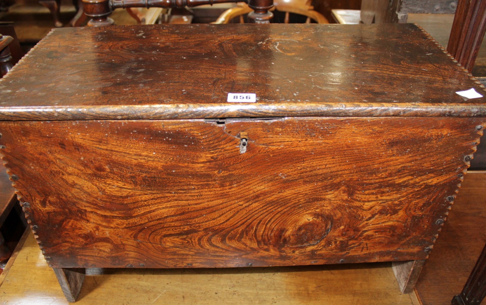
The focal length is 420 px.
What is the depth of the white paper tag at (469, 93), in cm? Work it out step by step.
Edge pixels: (455, 92), (482, 96)
Actual span ≈ 6.3 cm
Span in the image = sqrt((482 - 455)^2 + (96 - 92)^2) = 27 px
Distance from the camera = focal length * actual span / span in the image = 420 * 6.3 / 27 = 98.0 cm
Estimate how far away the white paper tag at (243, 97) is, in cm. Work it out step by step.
Edge pixels: (227, 97), (256, 97)
Actual span ≈ 6.4 cm
Span in the image = 256 - 227 = 29 px
Distance from the camera = focal length * actual span / span in the image = 420 * 6.4 / 29 = 92.7 cm
